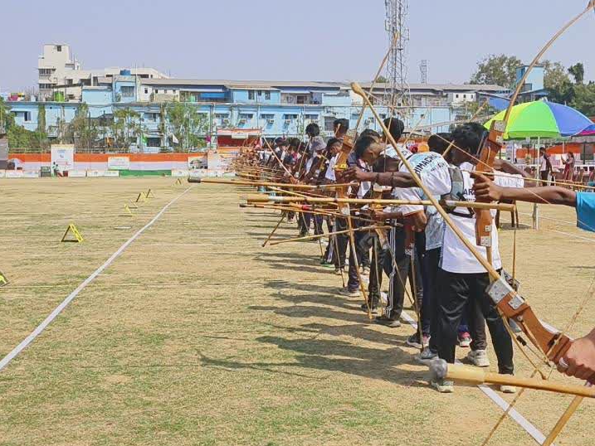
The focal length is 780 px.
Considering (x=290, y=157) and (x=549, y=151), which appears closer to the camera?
(x=290, y=157)

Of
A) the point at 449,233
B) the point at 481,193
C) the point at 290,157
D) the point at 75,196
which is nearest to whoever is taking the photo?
the point at 481,193

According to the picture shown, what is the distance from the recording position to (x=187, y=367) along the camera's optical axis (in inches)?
263

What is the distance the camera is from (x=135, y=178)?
53.7 metres

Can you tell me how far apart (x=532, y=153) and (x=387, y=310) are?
26.0 m

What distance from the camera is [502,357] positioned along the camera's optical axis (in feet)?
20.0

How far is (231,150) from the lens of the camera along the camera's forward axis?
57972mm

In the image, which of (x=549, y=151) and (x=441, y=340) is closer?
(x=441, y=340)

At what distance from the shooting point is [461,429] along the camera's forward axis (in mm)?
5161

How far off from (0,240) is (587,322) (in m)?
12.4

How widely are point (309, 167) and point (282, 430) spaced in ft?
32.1

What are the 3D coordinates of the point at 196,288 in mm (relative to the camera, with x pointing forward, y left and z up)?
(10646, 1371, -882)

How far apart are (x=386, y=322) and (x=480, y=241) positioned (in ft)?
10.7

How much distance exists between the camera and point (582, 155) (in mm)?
29966

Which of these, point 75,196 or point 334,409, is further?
point 75,196

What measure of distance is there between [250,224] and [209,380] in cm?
1439

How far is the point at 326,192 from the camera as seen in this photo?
10.7m

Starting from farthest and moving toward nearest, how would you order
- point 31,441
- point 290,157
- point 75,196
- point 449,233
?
point 75,196 > point 290,157 > point 449,233 > point 31,441

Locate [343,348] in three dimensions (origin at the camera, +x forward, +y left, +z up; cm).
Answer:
(741, -44, -119)

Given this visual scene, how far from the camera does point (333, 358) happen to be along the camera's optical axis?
701cm

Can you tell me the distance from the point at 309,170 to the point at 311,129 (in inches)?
91.1

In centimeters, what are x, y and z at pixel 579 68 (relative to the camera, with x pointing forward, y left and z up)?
(7605, -2806, 1538)

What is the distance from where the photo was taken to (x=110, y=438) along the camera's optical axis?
499 cm
